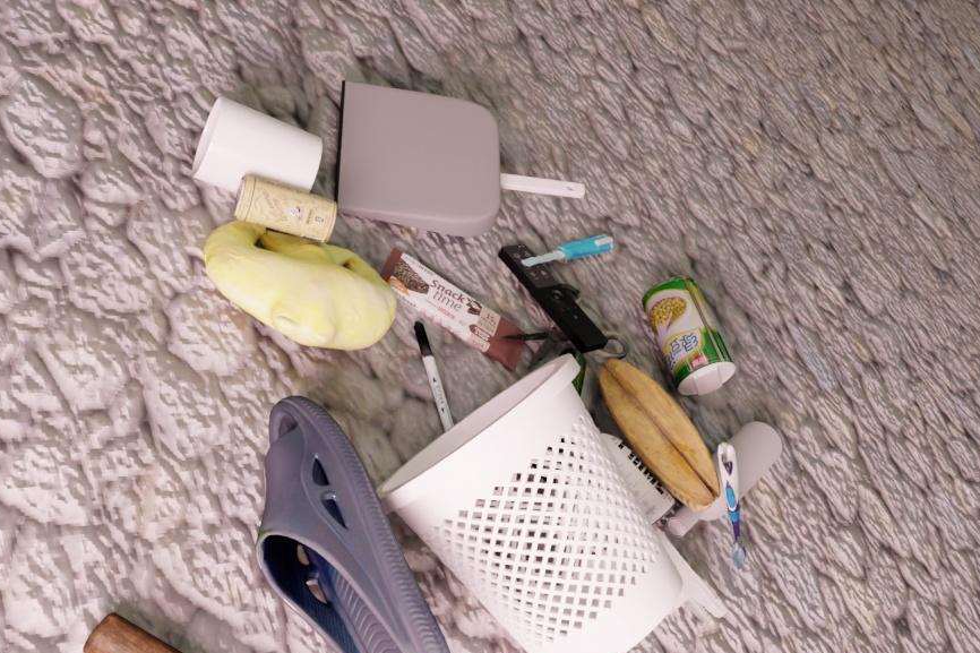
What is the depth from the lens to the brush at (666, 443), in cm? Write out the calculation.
Opposite edges: (600, 364), (717, 497)
Real span across the line of sight ≈ 17.5 cm
Span in pixels = √((717 - 600)² + (497 - 364)²) = 177 px
Focal length ≈ 1040 px
Depth = focal length × real span / span in pixels = 1040 × 17.5 / 177 = 102.8 cm
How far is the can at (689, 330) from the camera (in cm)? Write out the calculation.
Opposite edges: (663, 282), (713, 391)
Real span across the line of sight ≈ 13.3 cm
Span in pixels = √((713 - 663)² + (391 - 282)²) = 120 px
Depth = focal length × real span / span in pixels = 1040 × 13.3 / 120 = 115.3 cm
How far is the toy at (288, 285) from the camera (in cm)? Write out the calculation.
Opposite edges: (204, 259), (397, 310)
Real span across the line of sight ≈ 16.8 cm
Span in pixels = √((397 - 204)² + (310 - 259)²) = 200 px
Depth = focal length × real span / span in pixels = 1040 × 16.8 / 200 = 87.4 cm
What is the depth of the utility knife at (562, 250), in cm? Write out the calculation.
Opposite edges: (521, 262), (614, 240)
Real span across the line of sight ≈ 10.5 cm
Span in pixels = √((614 - 521)² + (262 - 240)²) = 96 px
Depth = focal length × real span / span in pixels = 1040 × 10.5 / 96 = 113.8 cm
